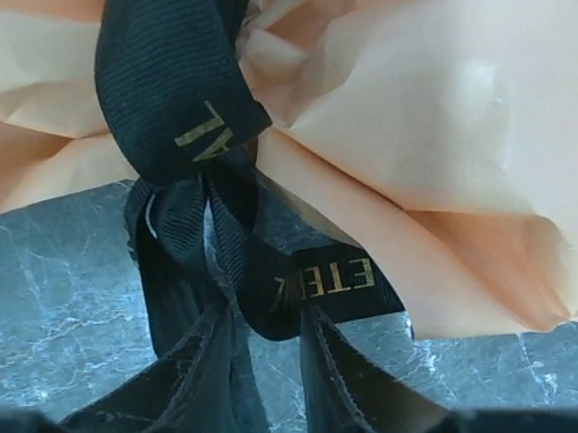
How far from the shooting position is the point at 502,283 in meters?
0.126

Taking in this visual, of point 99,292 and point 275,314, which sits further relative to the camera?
point 99,292

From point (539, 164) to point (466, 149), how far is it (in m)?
0.015

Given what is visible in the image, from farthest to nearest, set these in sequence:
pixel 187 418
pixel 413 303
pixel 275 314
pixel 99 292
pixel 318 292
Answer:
pixel 99 292 > pixel 318 292 > pixel 275 314 > pixel 413 303 > pixel 187 418

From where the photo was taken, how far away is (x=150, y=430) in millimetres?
62

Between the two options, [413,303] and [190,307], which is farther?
[190,307]

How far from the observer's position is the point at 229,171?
0.123 metres

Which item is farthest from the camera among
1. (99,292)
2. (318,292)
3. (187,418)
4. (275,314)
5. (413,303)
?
(99,292)

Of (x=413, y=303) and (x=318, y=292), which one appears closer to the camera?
(x=413, y=303)

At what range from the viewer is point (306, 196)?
0.115 metres

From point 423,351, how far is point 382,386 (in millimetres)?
99

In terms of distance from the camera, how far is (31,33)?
0.335ft

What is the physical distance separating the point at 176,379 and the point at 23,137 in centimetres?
7.8

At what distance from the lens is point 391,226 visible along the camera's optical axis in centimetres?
11.7

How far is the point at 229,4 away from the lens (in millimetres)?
110

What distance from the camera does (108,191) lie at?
17.8cm

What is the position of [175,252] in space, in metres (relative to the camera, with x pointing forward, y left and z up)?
(0.130, 0.028, -0.009)

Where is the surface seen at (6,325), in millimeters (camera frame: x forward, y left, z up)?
(195, 108, -42)

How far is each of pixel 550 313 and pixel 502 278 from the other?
0.015 m

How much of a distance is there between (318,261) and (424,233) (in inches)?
2.09

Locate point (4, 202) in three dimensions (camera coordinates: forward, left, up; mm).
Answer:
(131, 72, 4)

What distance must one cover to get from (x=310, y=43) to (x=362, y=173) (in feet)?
0.102

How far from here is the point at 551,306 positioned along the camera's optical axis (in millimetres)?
127
